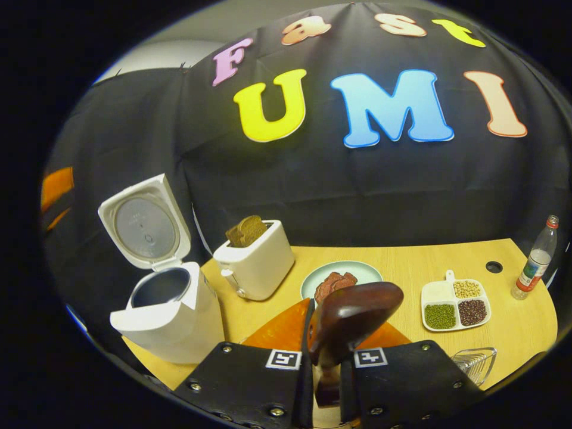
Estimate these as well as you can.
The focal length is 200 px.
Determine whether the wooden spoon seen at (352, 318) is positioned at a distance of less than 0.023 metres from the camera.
nope
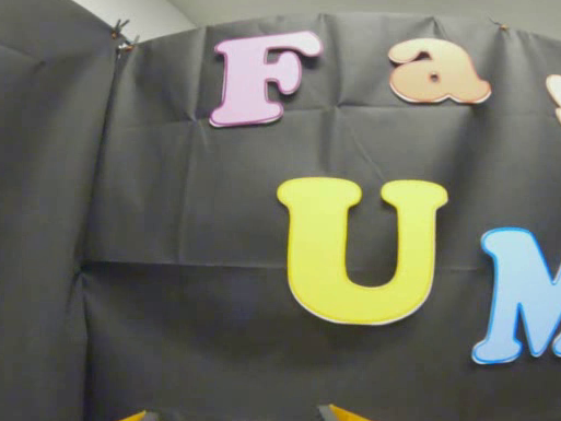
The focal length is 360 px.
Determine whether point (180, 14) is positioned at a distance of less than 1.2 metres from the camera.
nope
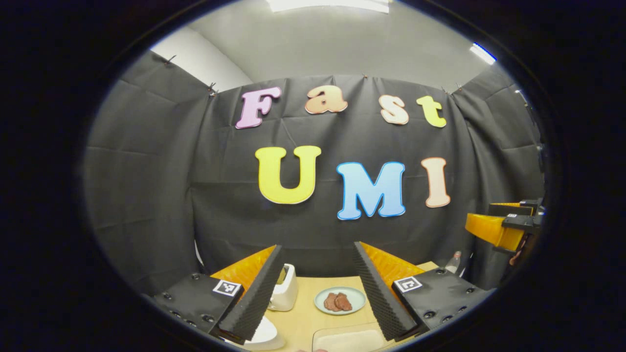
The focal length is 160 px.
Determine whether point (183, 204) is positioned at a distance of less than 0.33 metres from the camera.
nope
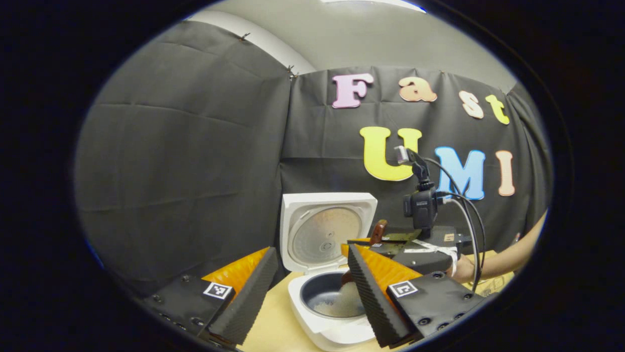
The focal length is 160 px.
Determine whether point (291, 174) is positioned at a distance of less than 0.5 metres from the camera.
nope
